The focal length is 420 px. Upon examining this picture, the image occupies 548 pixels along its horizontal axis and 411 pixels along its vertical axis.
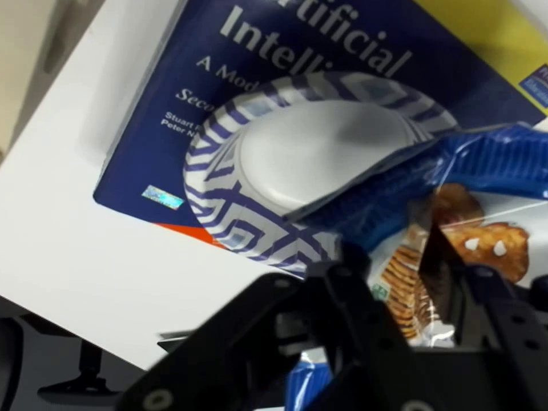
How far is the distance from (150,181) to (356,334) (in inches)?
7.85

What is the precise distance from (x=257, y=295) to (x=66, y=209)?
31.0cm

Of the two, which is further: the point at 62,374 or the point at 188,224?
the point at 62,374

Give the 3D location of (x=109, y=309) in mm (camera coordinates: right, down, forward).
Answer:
(-193, 124, 515)

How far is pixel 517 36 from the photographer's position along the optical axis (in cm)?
18.5

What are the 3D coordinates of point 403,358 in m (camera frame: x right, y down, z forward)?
(0.026, 0.030, 0.081)

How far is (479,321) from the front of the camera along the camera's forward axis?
0.329 feet

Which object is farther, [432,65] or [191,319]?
[191,319]

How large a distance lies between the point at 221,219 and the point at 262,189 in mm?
30

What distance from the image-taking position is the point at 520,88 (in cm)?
20.5

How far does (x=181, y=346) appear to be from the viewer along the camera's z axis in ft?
0.32

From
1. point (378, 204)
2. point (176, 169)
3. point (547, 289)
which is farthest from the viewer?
point (176, 169)

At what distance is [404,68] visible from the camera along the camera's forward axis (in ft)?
0.65

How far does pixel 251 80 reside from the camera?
20.5 centimetres

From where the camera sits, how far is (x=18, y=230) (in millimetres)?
399

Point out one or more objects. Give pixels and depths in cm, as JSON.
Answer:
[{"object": "blue wrapper", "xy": [483, 170], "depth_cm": 14.3}, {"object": "patterned bowl", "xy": [330, 149], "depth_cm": 22.7}, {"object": "book", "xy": [432, 74], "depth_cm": 20.0}]

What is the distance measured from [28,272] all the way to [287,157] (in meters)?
0.36

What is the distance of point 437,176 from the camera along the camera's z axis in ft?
0.47
